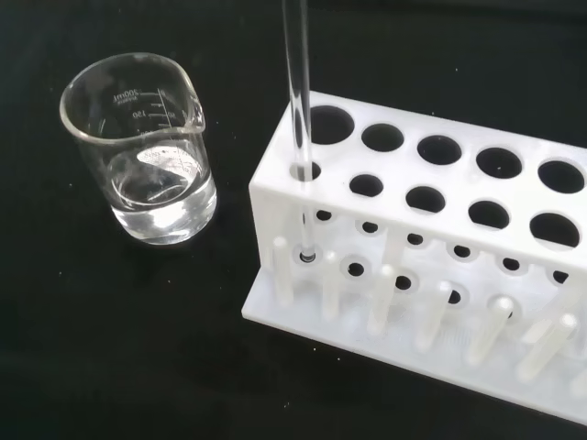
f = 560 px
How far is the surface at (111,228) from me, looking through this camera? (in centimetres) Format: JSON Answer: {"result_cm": 36.1}
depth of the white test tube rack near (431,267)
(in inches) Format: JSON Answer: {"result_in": 13.1}
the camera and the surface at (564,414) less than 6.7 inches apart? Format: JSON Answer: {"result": false}
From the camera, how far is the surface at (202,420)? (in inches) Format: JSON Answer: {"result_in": 11.5}
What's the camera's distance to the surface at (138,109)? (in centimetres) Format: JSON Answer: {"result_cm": 33.5}
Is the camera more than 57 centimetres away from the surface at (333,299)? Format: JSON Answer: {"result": false}
